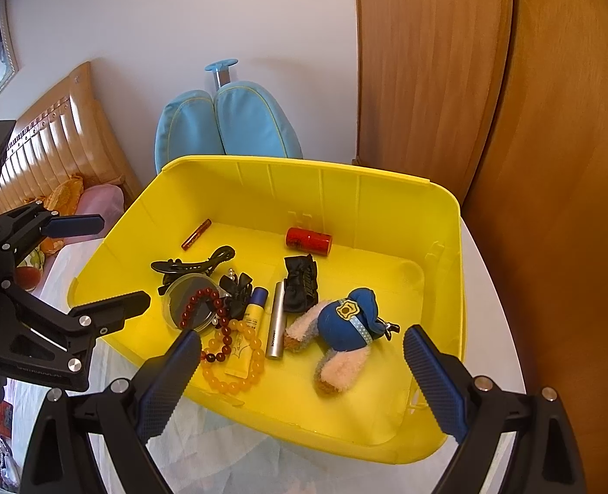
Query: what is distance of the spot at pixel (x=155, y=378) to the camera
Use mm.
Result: 72 millimetres
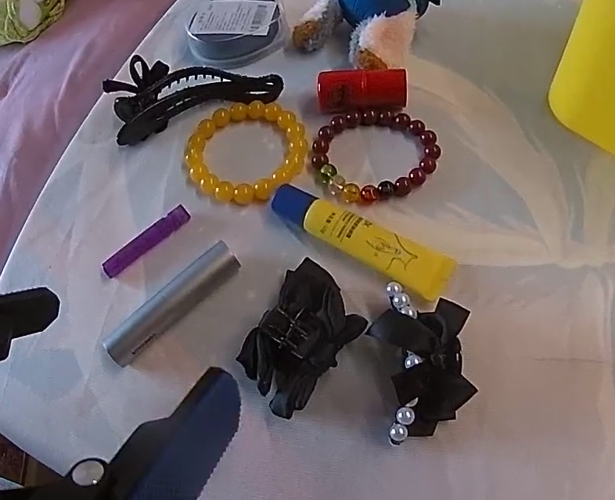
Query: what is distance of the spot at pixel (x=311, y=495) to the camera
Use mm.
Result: 198 millimetres
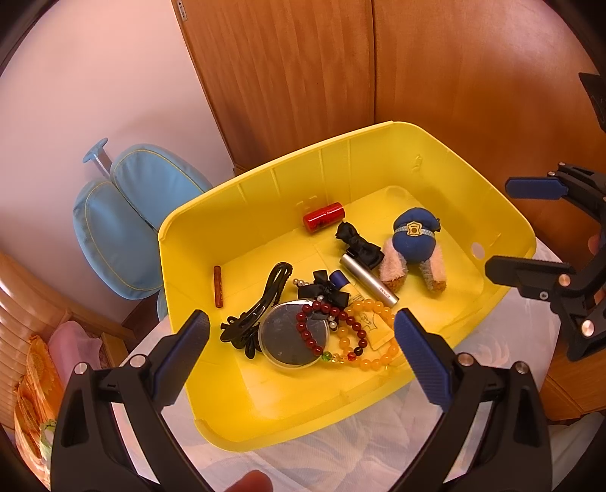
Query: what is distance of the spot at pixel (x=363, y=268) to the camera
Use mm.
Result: 259 millimetres
